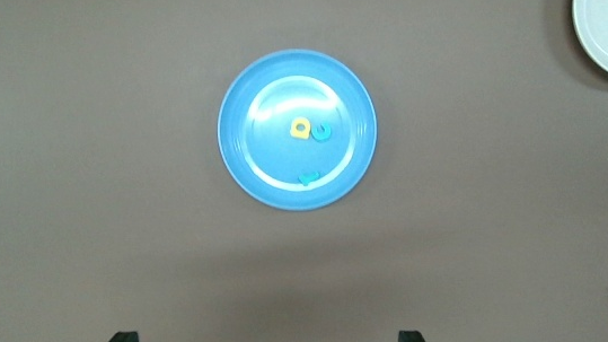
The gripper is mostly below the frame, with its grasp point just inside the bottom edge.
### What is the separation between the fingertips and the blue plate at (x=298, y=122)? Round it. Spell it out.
Forty-one centimetres

